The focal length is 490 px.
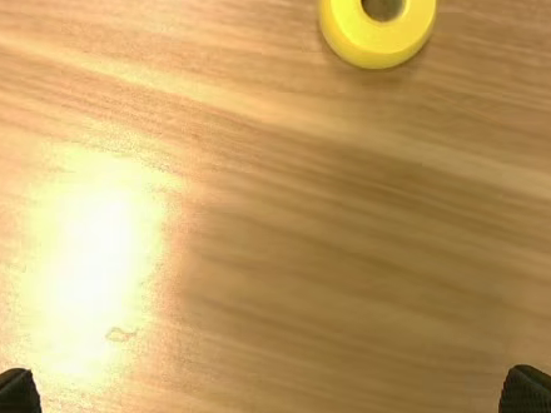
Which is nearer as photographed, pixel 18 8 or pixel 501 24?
pixel 18 8

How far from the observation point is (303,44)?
21.5cm

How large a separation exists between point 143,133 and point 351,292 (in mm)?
115

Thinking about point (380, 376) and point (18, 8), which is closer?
point (18, 8)

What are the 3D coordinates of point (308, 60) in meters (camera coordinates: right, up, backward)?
(0.014, 0.063, -0.216)

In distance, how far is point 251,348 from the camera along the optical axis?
0.218 meters

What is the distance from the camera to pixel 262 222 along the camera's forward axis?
0.711ft

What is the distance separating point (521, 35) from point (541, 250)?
0.099 metres

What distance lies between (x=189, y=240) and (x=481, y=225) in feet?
0.437

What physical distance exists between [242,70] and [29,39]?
89 mm

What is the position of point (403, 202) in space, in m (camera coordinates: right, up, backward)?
(0.058, 0.002, -0.223)

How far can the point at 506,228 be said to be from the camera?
0.748 ft

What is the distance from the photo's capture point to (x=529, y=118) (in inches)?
8.93

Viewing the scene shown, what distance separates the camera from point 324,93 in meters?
0.217

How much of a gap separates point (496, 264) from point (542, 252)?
23 mm

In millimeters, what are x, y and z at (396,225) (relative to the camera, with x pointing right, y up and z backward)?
(55, -9, -223)

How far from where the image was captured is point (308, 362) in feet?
0.726

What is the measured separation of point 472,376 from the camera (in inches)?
9.04

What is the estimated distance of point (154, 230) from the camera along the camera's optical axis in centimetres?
21.2

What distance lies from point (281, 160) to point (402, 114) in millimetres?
58
